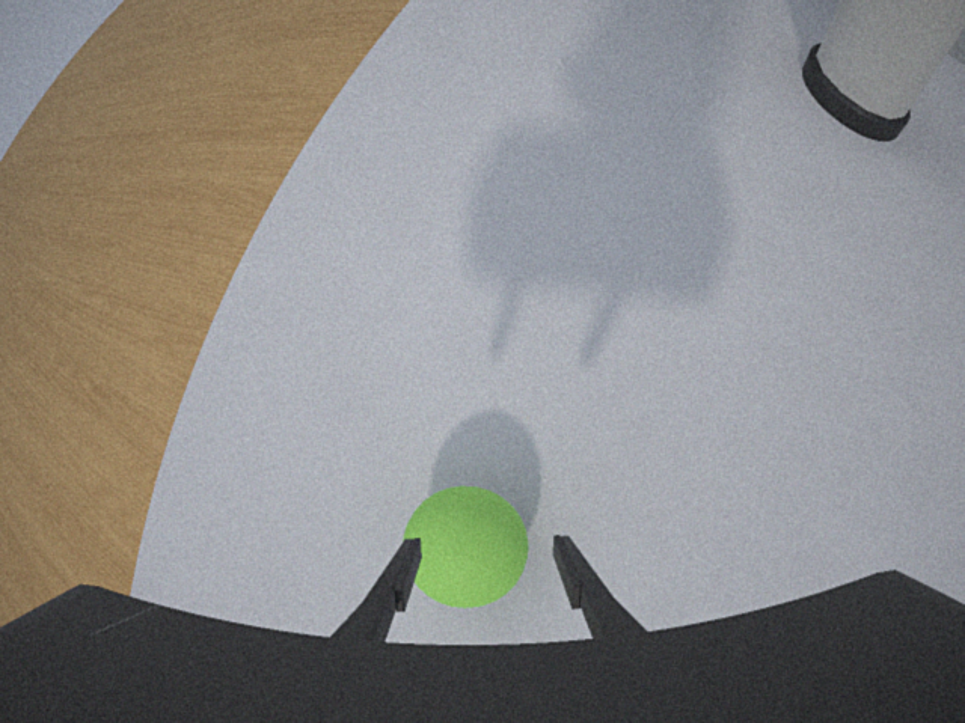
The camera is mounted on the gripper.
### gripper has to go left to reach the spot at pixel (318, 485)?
yep

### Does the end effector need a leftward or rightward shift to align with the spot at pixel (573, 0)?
right

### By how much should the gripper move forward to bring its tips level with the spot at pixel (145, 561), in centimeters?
9 centimeters

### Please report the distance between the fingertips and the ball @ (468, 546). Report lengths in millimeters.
30 millimeters

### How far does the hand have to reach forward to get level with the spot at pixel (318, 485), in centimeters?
9 centimeters

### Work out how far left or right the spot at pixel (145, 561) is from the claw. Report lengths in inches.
left: 8 inches

